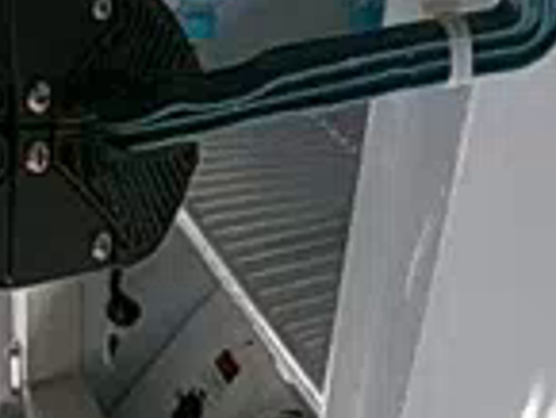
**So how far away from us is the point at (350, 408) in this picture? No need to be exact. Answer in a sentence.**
I'd say 27 cm.

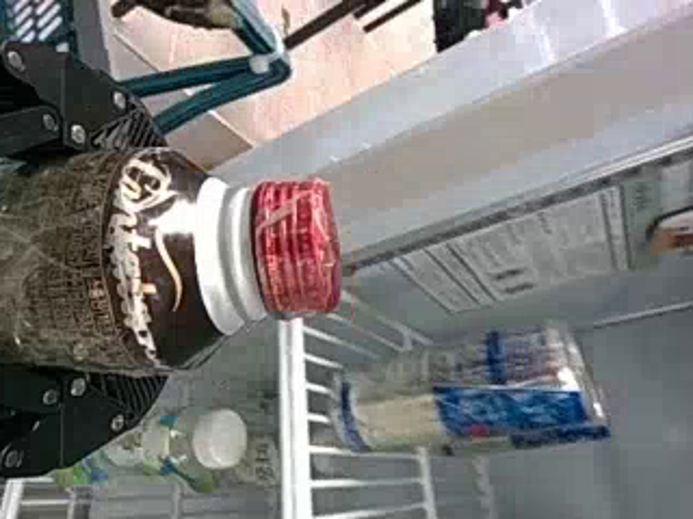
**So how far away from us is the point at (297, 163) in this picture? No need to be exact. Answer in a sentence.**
I'd say 25 cm.

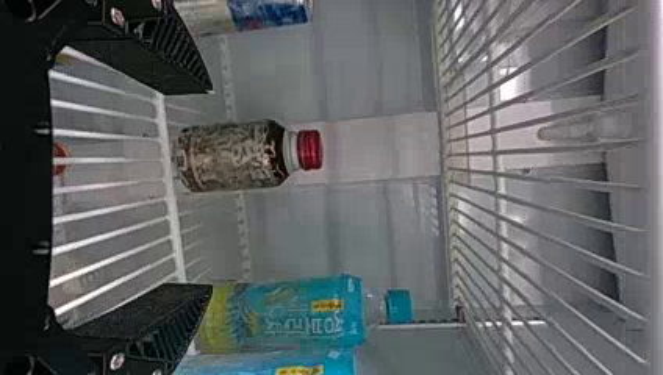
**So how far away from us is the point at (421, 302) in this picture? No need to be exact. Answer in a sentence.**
I'd say 47 cm.

